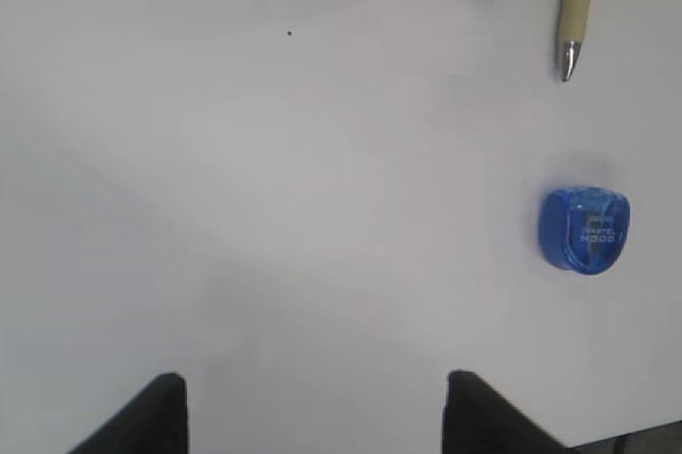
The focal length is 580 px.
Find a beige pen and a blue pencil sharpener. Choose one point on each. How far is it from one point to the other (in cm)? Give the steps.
Beige pen: at (573, 21), depth ~ 25.7 cm
Blue pencil sharpener: at (583, 225), depth ~ 26.2 cm
Difference across the image ~ 9.0 cm
Depth difference = 26.2 - 25.7 = 0.5 cm
Total distance = sqrt(difference across the image**2 + depth difference**2) = sqrt(9.0**2 + 0.5**2) = 9.0 cm
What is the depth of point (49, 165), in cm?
22.8
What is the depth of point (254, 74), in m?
0.239
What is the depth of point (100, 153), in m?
0.231
